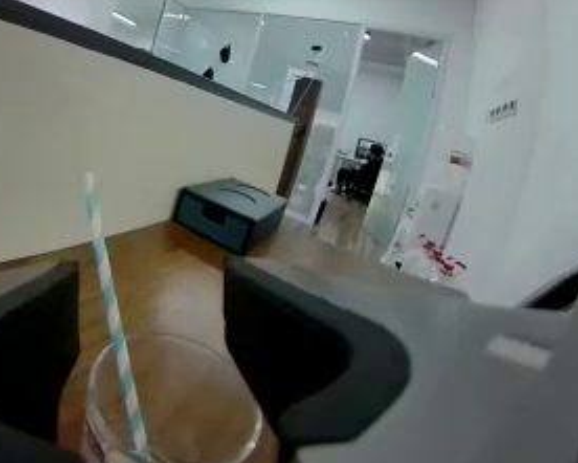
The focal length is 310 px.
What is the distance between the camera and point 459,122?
10.931 ft

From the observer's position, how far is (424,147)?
3645 mm

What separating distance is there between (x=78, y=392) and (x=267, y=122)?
0.862 m

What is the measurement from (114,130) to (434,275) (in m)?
2.037

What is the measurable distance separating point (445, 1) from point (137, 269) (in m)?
4.200

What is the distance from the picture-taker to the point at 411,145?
391.5 cm

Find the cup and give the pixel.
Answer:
(168, 426)

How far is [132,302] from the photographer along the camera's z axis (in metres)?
0.329

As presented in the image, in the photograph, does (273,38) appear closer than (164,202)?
No

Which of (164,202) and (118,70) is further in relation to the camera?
(164,202)

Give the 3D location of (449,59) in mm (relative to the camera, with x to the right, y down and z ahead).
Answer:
(1895, -1690, 3246)

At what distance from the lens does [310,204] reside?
411.7cm

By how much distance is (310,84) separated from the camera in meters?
1.798

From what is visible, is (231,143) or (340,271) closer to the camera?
(340,271)

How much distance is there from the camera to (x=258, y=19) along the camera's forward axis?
11.918 ft

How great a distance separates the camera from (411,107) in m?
3.914

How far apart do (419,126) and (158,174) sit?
394.1 centimetres

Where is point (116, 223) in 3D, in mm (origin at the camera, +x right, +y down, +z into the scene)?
(-246, 1, 427)
